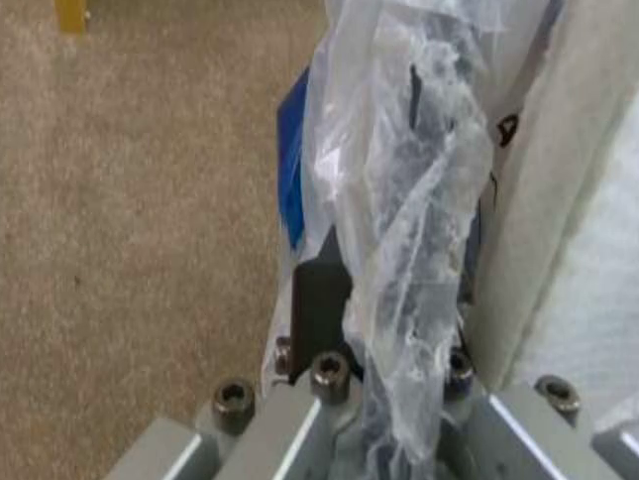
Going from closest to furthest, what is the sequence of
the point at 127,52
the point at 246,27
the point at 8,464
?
1. the point at 8,464
2. the point at 127,52
3. the point at 246,27

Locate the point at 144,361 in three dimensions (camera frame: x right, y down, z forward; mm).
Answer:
(-143, 75, 390)

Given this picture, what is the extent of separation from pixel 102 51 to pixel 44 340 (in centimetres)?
24.4

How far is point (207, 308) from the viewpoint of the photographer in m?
0.422

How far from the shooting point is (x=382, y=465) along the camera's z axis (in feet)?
0.302

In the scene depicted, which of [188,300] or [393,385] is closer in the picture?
[393,385]

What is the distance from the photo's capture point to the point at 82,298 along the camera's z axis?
0.396m

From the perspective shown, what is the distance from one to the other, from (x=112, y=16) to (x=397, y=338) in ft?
1.748

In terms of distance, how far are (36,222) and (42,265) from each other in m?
0.032

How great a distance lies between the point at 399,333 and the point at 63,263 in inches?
15.23

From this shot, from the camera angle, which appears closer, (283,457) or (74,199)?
(283,457)

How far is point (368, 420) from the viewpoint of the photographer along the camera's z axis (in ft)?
0.306

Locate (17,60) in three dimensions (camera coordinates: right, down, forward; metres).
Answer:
(-0.298, -0.133, 0.471)

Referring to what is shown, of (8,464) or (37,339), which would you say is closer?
(8,464)

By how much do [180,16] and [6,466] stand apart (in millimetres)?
386

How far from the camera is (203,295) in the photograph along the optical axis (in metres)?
0.427

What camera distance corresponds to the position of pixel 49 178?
16.97 inches

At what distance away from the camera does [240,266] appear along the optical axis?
1.465ft

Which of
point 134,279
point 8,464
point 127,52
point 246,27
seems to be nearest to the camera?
point 8,464

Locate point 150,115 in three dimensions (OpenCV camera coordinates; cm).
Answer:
(-17.1, -9.4, 48.8)

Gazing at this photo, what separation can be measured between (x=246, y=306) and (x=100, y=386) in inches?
5.05

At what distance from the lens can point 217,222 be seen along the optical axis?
45.9cm

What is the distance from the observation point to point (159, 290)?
418 mm
